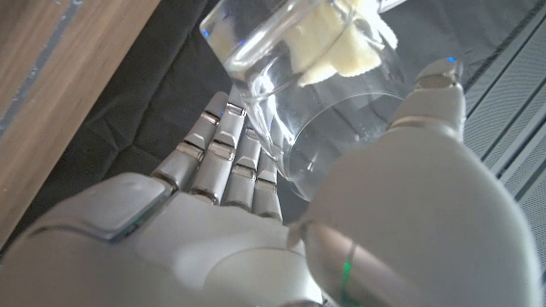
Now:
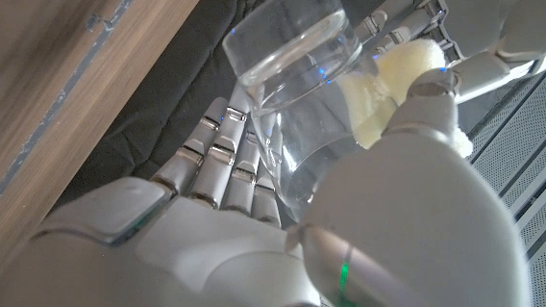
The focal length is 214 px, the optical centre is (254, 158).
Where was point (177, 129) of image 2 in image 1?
[159, 112]
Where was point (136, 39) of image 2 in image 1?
[109, 16]
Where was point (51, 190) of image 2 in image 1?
[33, 174]
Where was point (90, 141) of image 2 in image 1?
[71, 125]
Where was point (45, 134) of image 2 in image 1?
[20, 111]
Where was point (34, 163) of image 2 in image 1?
[11, 142]
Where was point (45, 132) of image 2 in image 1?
[20, 109]
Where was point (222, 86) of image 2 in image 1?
[204, 68]
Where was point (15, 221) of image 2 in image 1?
out of view
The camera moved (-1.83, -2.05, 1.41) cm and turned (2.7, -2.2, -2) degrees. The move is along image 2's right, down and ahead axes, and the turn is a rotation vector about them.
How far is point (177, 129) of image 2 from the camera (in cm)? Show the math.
In image 1: (159, 112)
Lens distortion: small
With the camera's turn undone = (159, 112) rotated by (-2.7, 2.2, 2) degrees = (171, 120)
Parallax in y = 120 - 129 = -9 px, too small to triangulate
Depth by eye ≈ 49.4 cm
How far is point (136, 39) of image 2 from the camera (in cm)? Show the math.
In image 1: (109, 16)
Lens distortion: small, but non-square pixels can throw off triangulation
Depth by eye ≈ 28.6 cm
